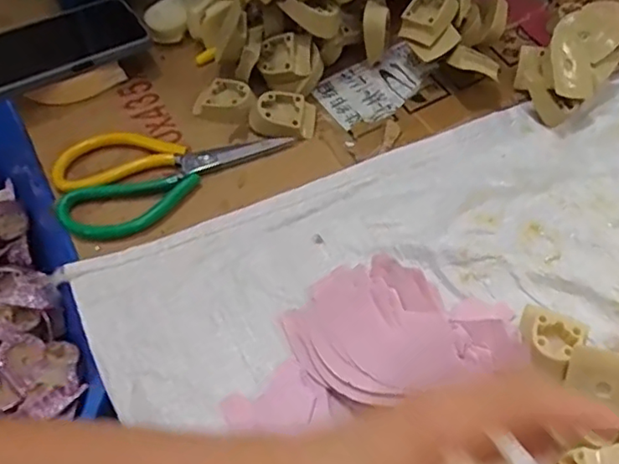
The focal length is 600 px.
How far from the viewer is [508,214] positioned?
1.478ft

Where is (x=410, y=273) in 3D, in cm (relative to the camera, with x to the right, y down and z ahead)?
(6.8, 2.8, 40.0)

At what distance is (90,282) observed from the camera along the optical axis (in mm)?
447

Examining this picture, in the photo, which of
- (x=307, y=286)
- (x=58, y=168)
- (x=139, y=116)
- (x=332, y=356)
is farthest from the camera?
(x=139, y=116)

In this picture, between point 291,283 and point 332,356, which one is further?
point 291,283

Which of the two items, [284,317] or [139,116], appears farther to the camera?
[139,116]

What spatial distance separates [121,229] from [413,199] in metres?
0.23

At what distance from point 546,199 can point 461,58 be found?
156mm

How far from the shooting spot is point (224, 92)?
1.802ft

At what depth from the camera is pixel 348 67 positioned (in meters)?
0.57

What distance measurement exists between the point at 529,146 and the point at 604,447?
26.4cm

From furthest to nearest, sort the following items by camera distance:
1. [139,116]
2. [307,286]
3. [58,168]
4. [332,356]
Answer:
1. [139,116]
2. [58,168]
3. [307,286]
4. [332,356]

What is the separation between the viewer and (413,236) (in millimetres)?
457

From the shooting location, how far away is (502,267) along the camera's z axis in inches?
17.22

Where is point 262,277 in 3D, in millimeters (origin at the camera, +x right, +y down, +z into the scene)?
(-34, 34, 446)

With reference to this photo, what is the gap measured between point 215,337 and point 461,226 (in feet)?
0.66

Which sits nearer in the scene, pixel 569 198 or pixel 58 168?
pixel 569 198

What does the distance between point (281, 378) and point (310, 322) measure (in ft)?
0.14

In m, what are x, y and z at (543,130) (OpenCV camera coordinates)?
(0.205, -0.089, 0.514)

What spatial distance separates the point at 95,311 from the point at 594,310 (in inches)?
14.08

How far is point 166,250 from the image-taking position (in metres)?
0.46

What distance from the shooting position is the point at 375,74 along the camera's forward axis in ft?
1.86

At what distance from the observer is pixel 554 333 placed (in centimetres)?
35.7
